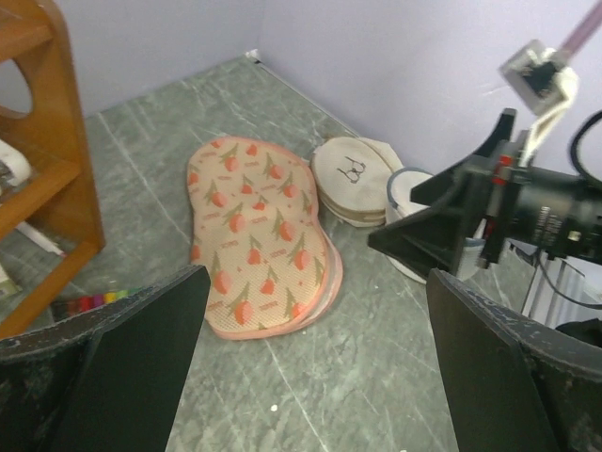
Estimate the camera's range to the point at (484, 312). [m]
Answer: 0.096 m
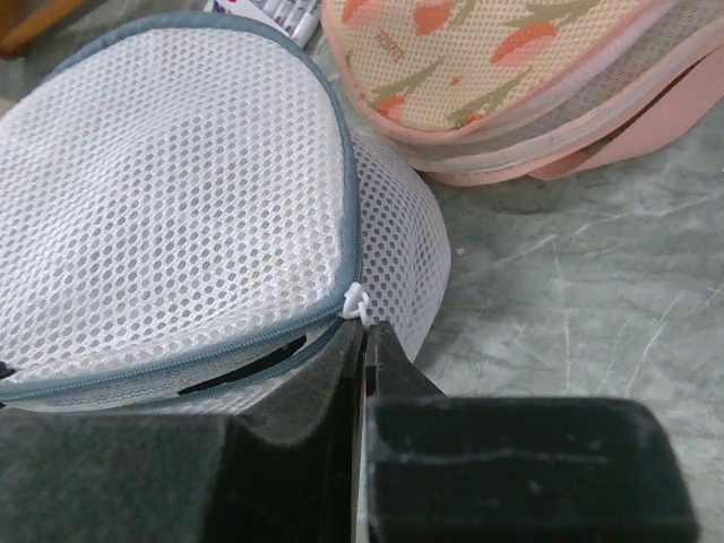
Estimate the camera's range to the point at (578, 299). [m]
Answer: 0.211 m
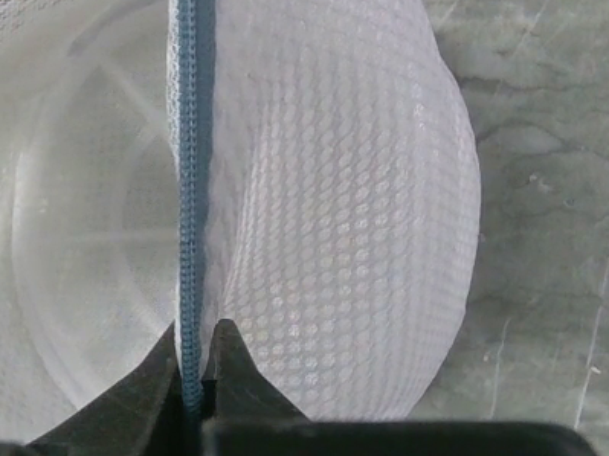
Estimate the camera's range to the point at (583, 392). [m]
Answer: 0.192 m
